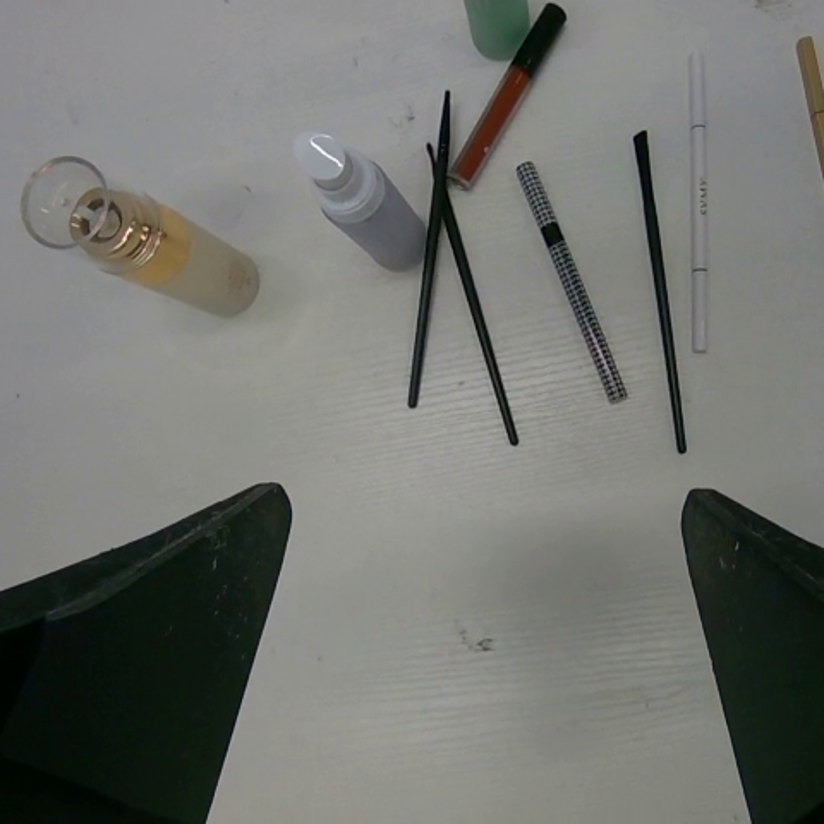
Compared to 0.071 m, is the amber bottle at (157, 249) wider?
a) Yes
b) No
b
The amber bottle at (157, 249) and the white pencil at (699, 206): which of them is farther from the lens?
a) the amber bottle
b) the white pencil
b
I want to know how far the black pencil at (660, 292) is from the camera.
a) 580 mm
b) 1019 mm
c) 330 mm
c
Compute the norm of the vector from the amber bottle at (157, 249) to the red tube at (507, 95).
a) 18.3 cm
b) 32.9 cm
a
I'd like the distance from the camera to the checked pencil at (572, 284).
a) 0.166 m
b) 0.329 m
b
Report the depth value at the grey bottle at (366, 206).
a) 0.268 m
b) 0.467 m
a
